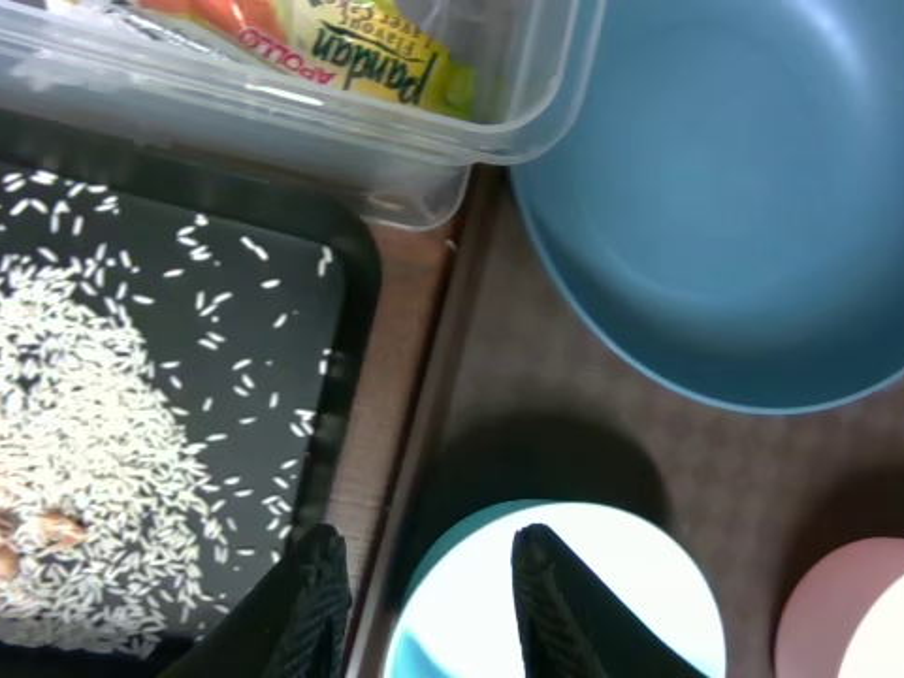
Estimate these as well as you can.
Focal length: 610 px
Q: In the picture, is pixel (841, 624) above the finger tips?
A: no
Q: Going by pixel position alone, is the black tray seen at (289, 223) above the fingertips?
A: yes
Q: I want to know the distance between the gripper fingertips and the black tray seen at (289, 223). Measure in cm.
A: 15.9 cm
